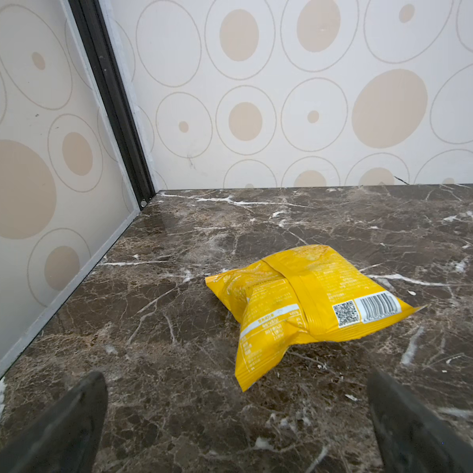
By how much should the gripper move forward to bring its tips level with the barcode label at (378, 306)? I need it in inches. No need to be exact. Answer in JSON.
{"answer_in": 3}
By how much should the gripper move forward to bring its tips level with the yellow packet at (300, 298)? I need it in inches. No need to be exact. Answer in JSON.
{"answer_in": 3}
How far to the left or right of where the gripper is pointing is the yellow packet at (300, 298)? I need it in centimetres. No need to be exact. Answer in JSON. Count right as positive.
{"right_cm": 5}
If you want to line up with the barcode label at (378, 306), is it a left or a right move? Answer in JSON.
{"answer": "right"}
